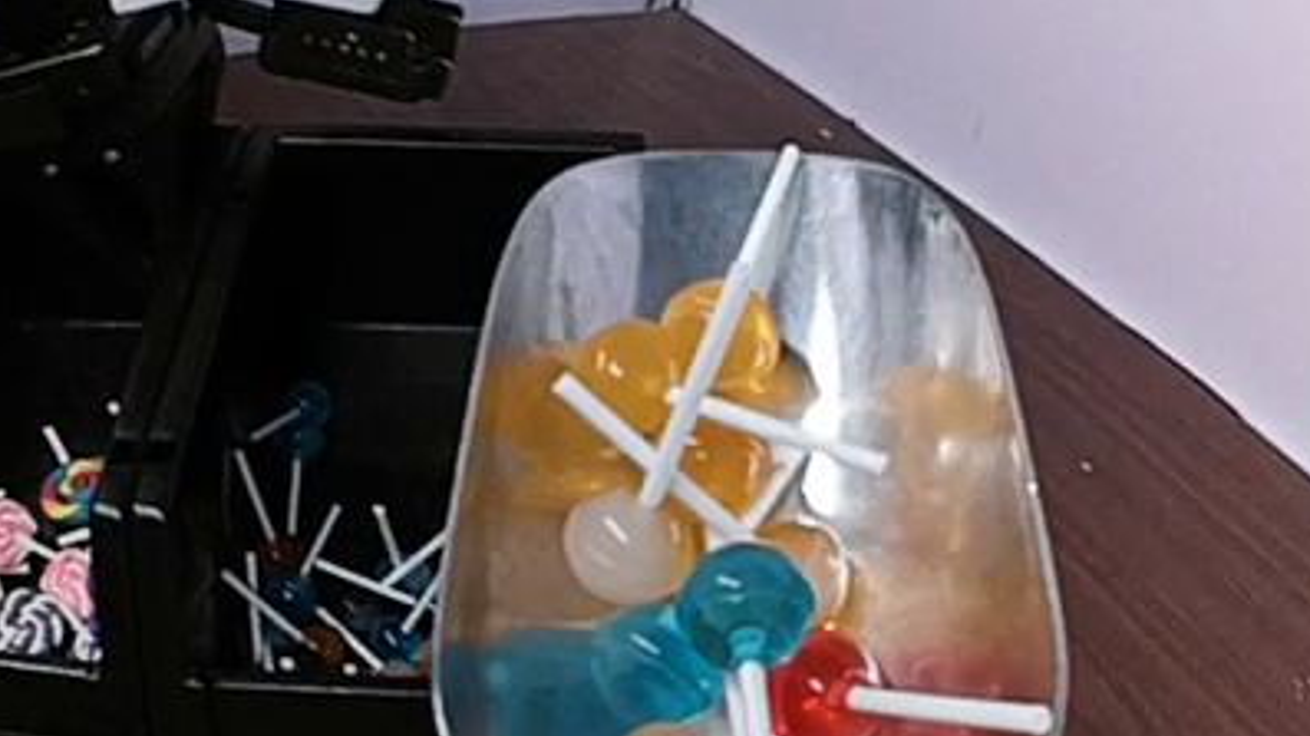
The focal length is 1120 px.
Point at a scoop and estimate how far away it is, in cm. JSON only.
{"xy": [866, 272], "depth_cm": 14.1}
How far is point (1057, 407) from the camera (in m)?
0.532
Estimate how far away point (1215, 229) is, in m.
0.578
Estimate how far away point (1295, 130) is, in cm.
52.8
